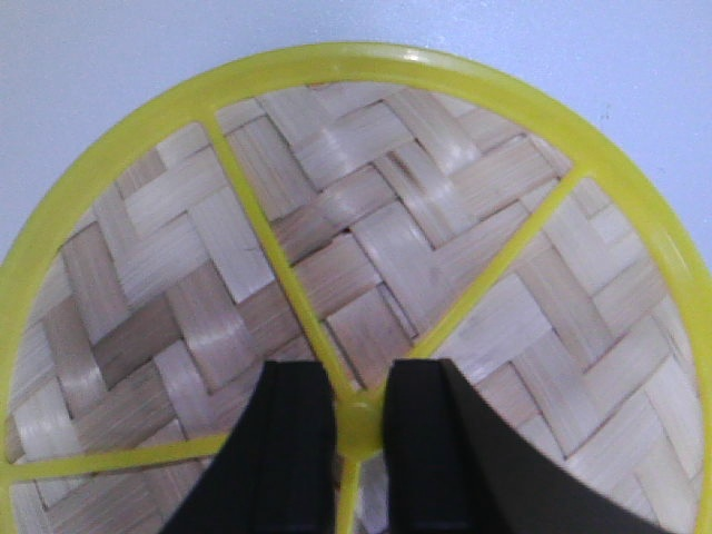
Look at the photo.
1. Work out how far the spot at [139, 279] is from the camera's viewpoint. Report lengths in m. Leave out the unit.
0.136
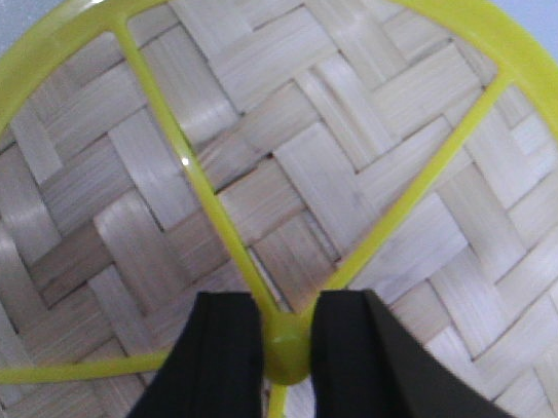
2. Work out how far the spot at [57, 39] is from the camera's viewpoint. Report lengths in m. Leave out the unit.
0.142
